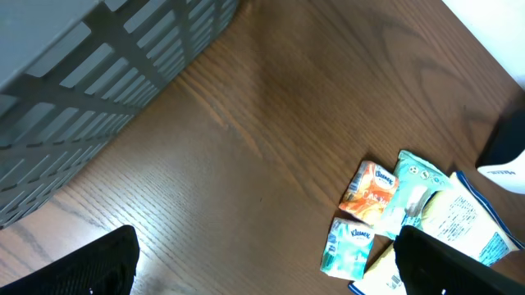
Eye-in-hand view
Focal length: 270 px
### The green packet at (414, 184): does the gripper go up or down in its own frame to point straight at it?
down

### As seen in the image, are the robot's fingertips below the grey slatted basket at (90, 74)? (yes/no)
yes

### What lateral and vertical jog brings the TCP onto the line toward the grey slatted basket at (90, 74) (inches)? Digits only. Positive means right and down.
[-3.4, -1.8]

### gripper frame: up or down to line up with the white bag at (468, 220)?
down

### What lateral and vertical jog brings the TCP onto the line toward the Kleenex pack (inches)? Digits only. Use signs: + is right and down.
[4.3, 7.4]

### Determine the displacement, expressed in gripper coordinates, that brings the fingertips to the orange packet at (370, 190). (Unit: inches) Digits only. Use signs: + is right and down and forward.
[5.4, 5.0, 8.4]

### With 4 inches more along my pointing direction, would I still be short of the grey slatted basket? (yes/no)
no

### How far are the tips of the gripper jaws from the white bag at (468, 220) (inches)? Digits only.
15.0

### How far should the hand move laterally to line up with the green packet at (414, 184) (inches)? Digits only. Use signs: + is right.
7.9

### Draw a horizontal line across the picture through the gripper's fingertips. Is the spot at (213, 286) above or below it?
below

